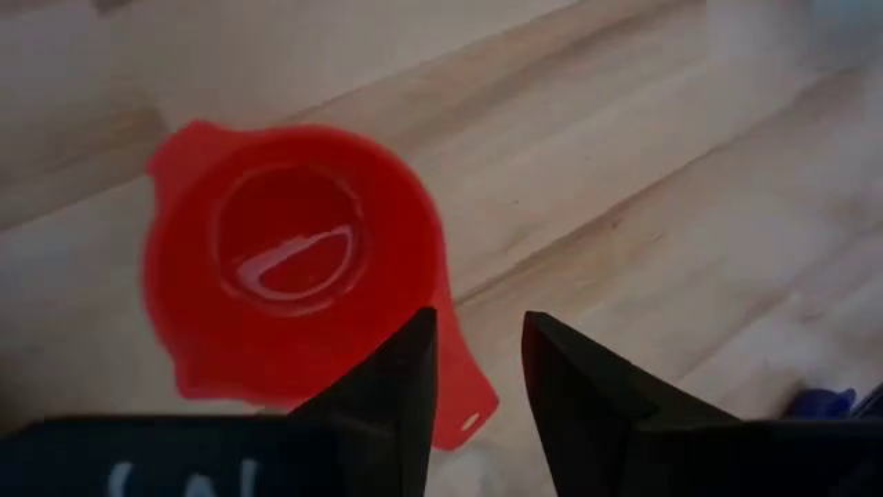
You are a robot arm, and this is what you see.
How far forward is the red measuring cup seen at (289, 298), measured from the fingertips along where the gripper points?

~0.039 m.

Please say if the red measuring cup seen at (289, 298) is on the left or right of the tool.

Left.

